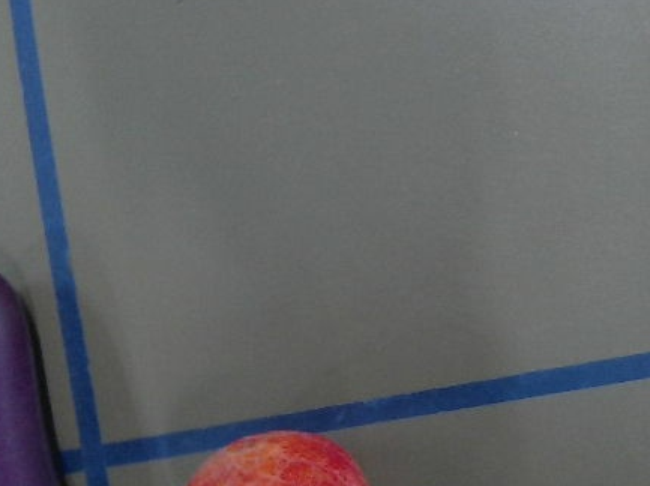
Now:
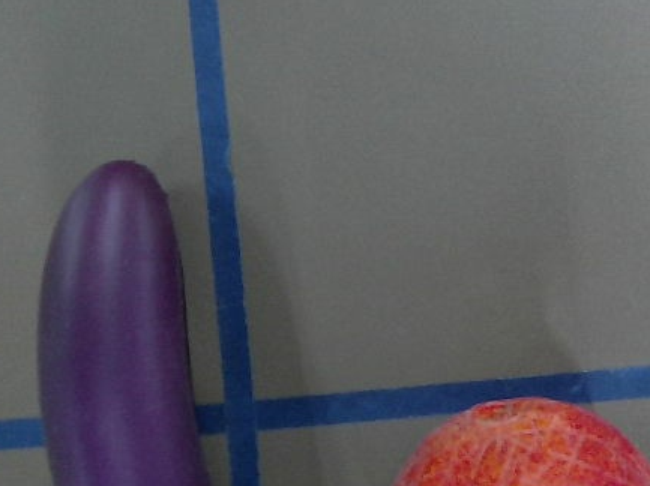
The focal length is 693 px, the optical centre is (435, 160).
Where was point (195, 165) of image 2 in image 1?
[45, 266]
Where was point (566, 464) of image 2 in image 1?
[269, 481]
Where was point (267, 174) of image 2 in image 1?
[99, 269]
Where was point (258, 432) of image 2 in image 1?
[107, 468]
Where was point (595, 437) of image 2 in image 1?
[304, 459]
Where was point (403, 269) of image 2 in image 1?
[204, 334]
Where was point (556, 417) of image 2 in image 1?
[276, 447]
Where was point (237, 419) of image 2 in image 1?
[91, 459]
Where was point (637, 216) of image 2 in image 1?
[377, 279]
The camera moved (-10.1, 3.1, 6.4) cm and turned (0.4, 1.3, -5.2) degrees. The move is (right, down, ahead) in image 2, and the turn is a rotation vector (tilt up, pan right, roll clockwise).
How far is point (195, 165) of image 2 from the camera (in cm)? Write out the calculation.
In image 1: (45, 266)
Lens distortion: small
Without the rotation = (45, 266) rotated by (-0.4, -1.3, 5.2) degrees = (15, 235)
Shift in x = 15 - 195 = -180 px
Pixels from centre = 15 - 435 = -420 px
Depth = (focal length * move right - pixels from centre * move ahead) / shift = (693 * (-10.1) - (-420) * 6.4) / (-180) = (-6999.3 - (-2688)) / (-180) = -4311.3 / (-180) = 24.0 cm
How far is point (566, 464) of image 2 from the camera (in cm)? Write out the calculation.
In image 1: (269, 481)
Lens distortion: small
Without the rotation = (269, 481) rotated by (-0.4, -1.3, 5.2) degrees = (223, 472)
Shift in x = 223 - 566 = -343 px
Pixels from centre = 223 - 435 = -212 px
Depth = (focal length * move right - pixels from centre * move ahead) / shift = (693 * (-10.1) - (-212) * 6.4) / (-343) = (-6999.3 - (-1356.8)) / (-343) = -5642.5 / (-343) = 16.5 cm
